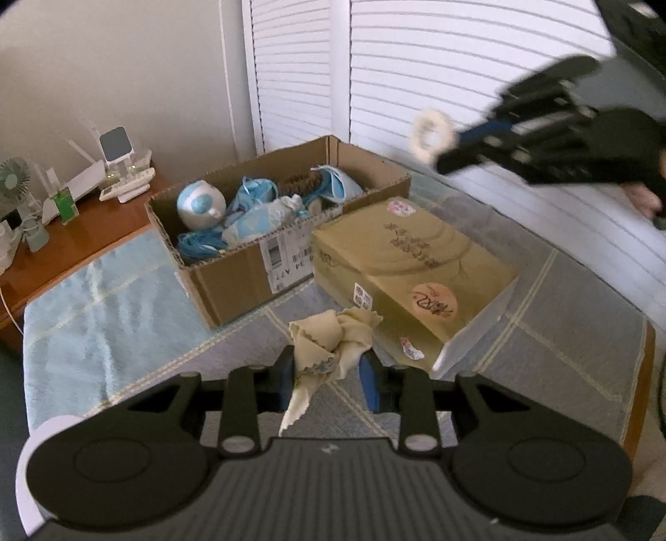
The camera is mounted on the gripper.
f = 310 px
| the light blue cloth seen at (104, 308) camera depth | 25.4 cm |
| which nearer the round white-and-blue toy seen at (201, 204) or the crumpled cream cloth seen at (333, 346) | the crumpled cream cloth |
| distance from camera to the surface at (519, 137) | 13.1 cm |
